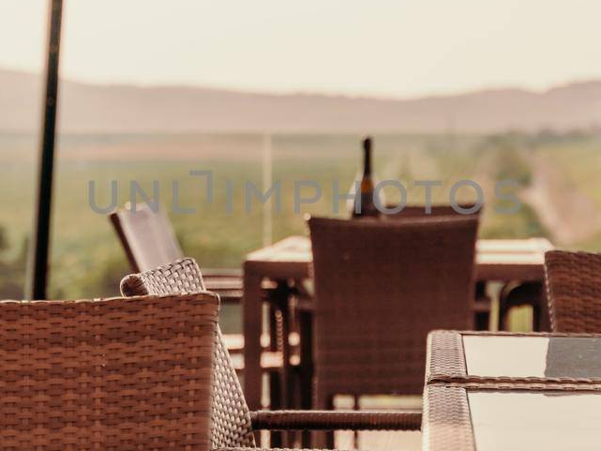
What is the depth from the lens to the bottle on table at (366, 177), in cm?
496.1
